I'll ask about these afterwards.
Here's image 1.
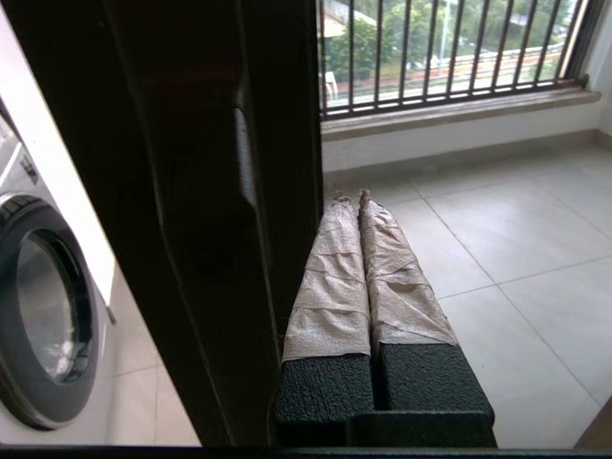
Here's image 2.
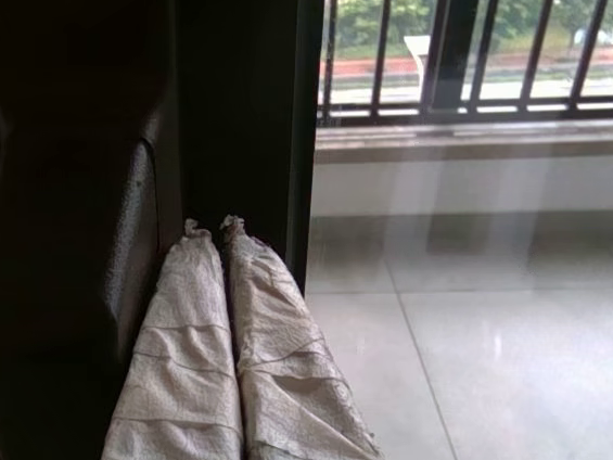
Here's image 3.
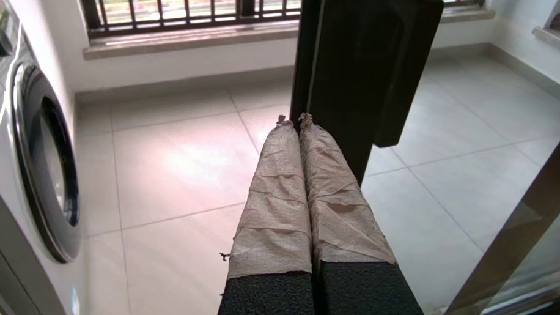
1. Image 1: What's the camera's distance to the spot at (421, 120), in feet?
7 ft.
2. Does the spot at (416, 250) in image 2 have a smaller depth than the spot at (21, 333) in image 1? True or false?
False.
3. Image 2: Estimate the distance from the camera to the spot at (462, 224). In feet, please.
7 ft.
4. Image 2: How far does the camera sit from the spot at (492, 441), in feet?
5 ft.
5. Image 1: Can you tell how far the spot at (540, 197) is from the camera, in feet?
7 ft.
